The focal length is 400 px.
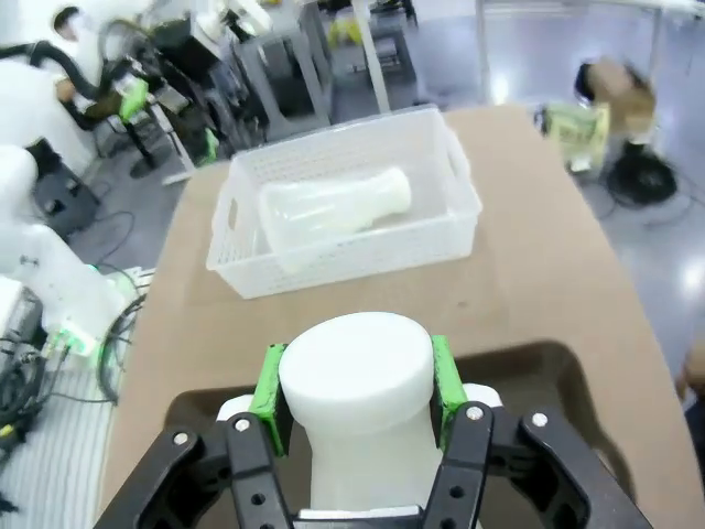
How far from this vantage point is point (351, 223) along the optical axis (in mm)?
447

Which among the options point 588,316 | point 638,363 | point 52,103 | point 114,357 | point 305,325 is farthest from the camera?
point 52,103

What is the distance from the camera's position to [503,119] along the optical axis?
0.562m

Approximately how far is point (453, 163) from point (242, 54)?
1.874 metres

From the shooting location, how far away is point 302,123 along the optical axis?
234.7 centimetres

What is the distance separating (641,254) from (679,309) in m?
0.279

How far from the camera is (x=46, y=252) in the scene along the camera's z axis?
529mm

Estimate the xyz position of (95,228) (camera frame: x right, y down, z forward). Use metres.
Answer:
(-1.807, -0.312, 2.385)

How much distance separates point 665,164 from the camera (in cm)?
145.3

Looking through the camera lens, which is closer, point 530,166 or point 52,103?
point 530,166

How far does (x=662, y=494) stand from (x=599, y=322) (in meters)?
0.178

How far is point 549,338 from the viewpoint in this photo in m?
0.338

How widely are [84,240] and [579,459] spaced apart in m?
2.975

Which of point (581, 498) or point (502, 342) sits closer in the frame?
point (581, 498)

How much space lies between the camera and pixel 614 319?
0.330 metres

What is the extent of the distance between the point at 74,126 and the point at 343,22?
266.4cm

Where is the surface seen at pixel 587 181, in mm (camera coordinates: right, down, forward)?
(1072, -421, 1579)

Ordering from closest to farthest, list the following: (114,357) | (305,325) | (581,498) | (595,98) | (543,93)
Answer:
(581,498), (305,325), (114,357), (595,98), (543,93)

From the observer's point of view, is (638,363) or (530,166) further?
(530,166)

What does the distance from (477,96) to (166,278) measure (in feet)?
7.600

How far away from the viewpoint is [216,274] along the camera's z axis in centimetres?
49.7

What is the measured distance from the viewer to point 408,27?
10.935ft

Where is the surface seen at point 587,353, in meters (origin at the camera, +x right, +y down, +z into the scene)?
(0.215, 0.073, 0.318)
